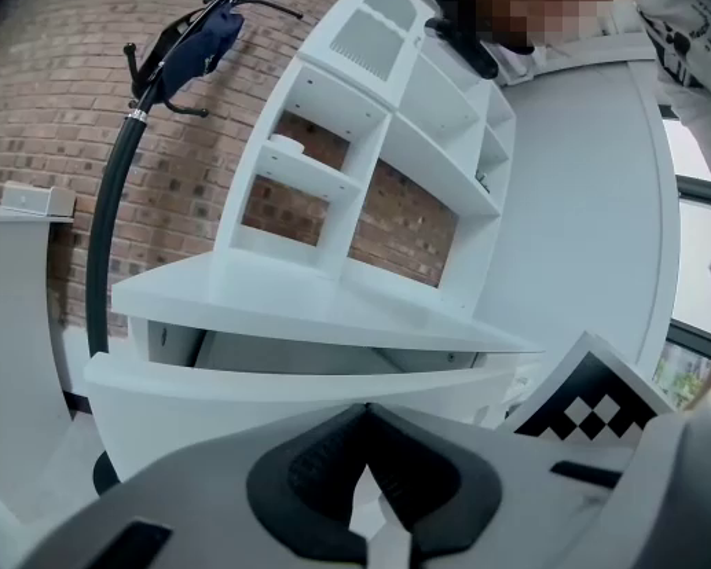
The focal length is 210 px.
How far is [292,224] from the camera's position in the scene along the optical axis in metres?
0.754

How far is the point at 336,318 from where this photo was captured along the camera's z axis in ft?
0.531

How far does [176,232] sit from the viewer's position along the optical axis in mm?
574

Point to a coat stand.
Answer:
(99,254)

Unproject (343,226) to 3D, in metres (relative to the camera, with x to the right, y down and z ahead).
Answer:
(-0.034, -0.160, 0.560)

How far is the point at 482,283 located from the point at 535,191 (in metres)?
0.649

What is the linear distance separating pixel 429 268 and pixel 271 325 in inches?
44.55

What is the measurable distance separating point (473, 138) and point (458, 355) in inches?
36.53

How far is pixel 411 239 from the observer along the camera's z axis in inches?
40.91

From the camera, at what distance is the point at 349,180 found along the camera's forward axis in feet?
1.651

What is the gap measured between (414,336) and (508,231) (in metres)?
1.109

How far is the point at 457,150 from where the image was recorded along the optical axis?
2.602 feet

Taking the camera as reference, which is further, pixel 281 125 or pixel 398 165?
pixel 398 165

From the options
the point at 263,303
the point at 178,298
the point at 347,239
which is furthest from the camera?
the point at 347,239

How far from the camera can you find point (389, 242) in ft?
3.216

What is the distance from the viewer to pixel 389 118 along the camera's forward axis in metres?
0.514

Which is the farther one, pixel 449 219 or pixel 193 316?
pixel 449 219

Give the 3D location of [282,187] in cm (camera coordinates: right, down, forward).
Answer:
(-26.4, -35.5, 70.8)
